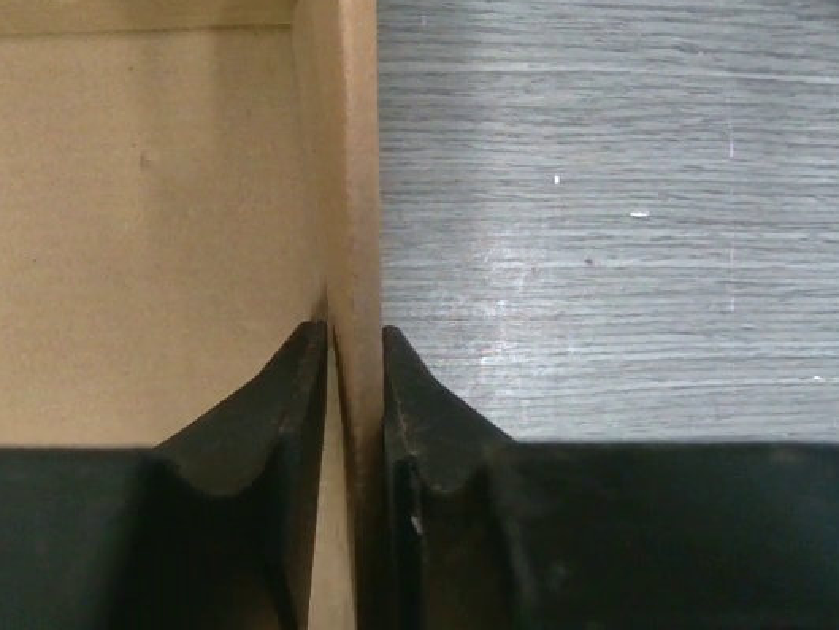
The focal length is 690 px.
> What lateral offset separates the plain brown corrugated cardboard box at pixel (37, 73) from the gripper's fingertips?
About 6 cm left.
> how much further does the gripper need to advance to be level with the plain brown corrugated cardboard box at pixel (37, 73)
Approximately 4 cm.
